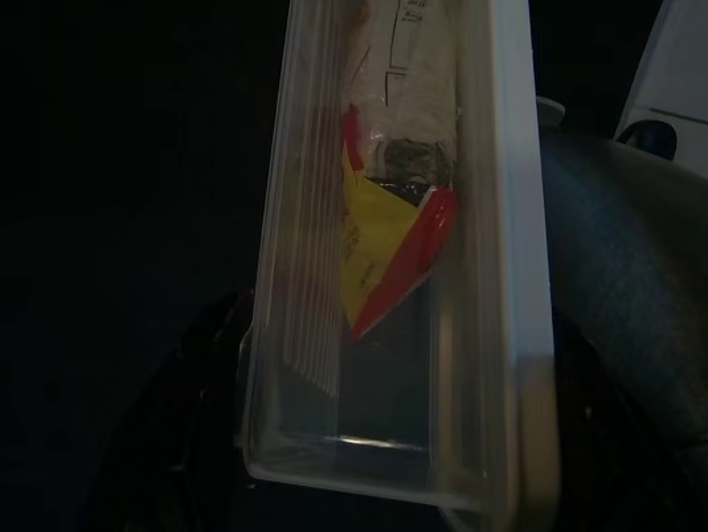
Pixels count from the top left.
The point at (x=515, y=518) is how far from the point at (x=683, y=455)?
A. 2 cm B. 3 cm
Answer: B
The point at (x=82, y=163) is how far from the camera?
A. 21 cm B. 73 cm C. 39 cm D. 12 cm
Answer: C
For the point at (x=93, y=177) and the point at (x=683, y=455), which is farther from the camera?
A. the point at (x=683, y=455) B. the point at (x=93, y=177)
Answer: B
Is the point at (x=80, y=301) or is the point at (x=524, y=342) the farther one from the camera?
A. the point at (x=524, y=342) B. the point at (x=80, y=301)
Answer: B
Say the depth of the point at (x=515, y=518).
A. 8 cm B. 4 cm
Answer: A
Can you tell how far the point at (x=533, y=483) is from the camera?
A. 15 cm B. 8 cm C. 27 cm D. 48 cm
Answer: B
Please estimate how far the point at (x=82, y=163) lies from the point at (x=524, y=342).
A. 28 cm B. 40 cm
Answer: B
